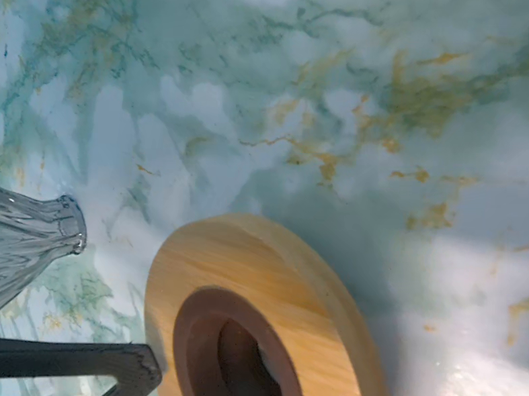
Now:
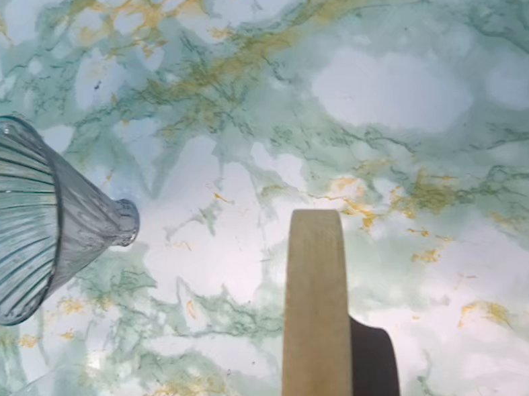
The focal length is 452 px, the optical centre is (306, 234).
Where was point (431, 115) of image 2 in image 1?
out of view
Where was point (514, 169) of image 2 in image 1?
out of view
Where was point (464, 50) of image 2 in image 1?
out of view
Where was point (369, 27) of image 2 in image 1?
out of view
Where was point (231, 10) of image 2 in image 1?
out of view
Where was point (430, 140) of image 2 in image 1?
out of view
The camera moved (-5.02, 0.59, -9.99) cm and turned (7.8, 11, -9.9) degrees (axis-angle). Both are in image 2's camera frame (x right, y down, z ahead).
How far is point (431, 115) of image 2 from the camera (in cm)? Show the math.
In image 1: out of view, so can't triangulate
Estimated depth ≈ 21.9 cm
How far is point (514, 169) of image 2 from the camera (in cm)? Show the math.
In image 1: out of view, so can't triangulate
Estimated depth ≈ 20.1 cm
